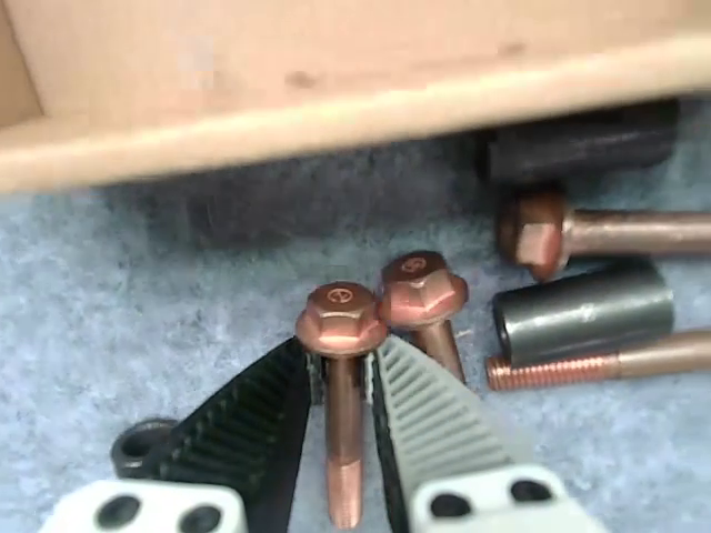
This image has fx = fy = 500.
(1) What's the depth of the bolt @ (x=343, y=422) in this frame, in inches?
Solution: It's about 4.7 in away.
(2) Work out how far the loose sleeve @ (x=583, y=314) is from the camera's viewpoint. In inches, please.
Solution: It's about 4.2 in away.
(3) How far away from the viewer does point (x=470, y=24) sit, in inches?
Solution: Roughly 3.8 in from the viewpoint.
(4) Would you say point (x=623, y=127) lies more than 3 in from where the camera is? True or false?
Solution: true
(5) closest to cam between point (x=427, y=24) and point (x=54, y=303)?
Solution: I'd say point (x=427, y=24).
